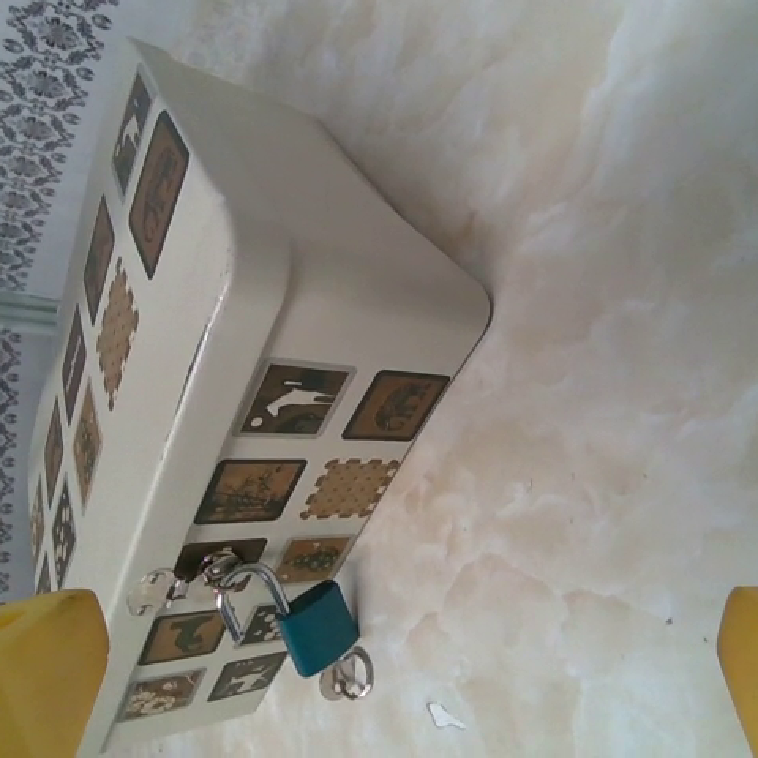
<question>To drag the cream box at (243, 300) away from the centre of the photo, which way should it be pulled, right or left?</question>
<answer>left</answer>
<question>Would a coin placed midway between the small white fleck at (447, 717) and the teal padlock at (322, 627) be on the right of the teal padlock at (322, 627) in the photo?</question>
<answer>yes</answer>
<question>In the camera view, does sliding the teal padlock at (322, 627) toward the small white fleck at (447, 717) mean moving it right or left?</question>
<answer>right</answer>
